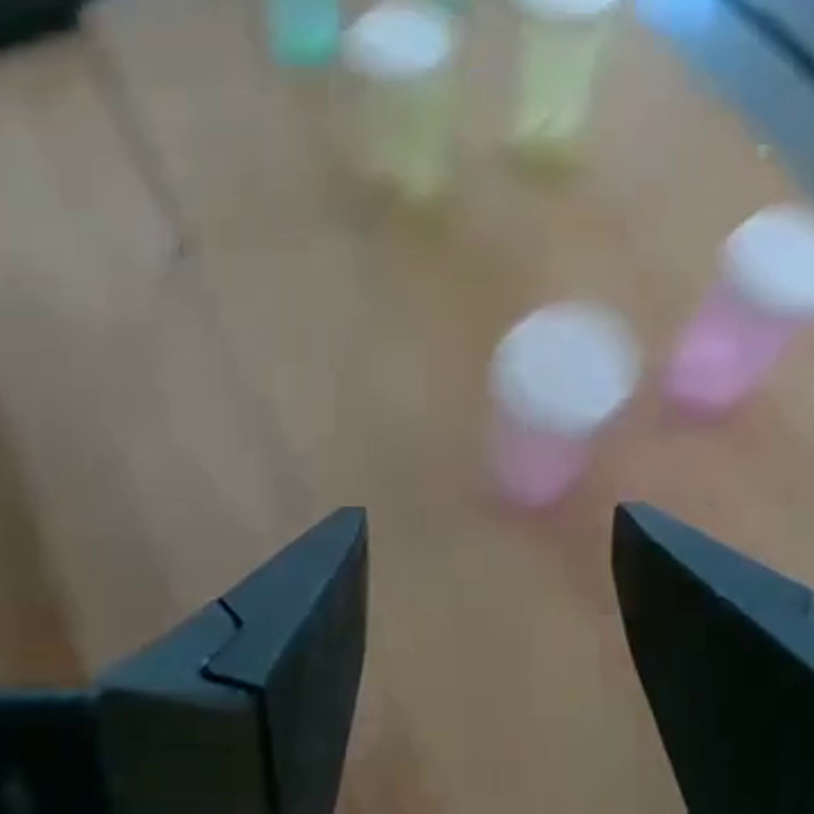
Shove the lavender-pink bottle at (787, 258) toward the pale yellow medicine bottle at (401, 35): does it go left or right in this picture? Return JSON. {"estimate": "left"}
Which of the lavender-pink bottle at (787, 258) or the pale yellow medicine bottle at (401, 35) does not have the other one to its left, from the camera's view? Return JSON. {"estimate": "the pale yellow medicine bottle"}
